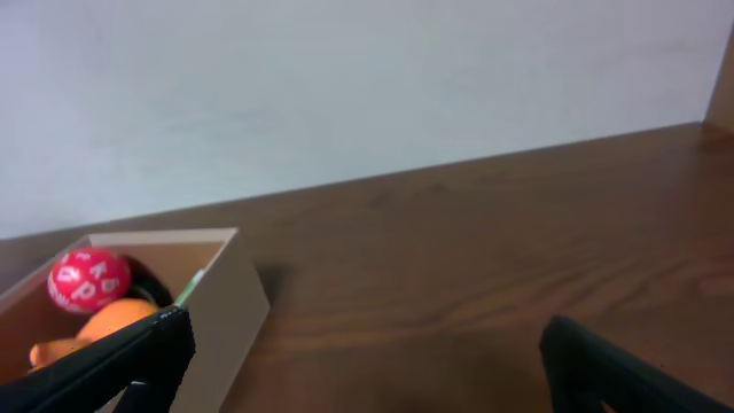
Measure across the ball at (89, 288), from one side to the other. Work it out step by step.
Physical size ≈ 6.0 cm
Edges: (89, 248), (89, 312)
Size in the image = 312 − 248 = 64 px
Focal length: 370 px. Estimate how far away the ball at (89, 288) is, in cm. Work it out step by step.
Depth = focal length × physical size ÷ size in the image = 370 × 6.0 ÷ 64 = 34.7 cm
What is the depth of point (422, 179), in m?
0.596
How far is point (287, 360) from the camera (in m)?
0.334
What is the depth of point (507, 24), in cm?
52.9
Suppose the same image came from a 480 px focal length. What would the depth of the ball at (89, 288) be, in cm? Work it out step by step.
Depth = focal length × physical size ÷ size in the image = 480 × 6.0 ÷ 64 = 45.0 cm
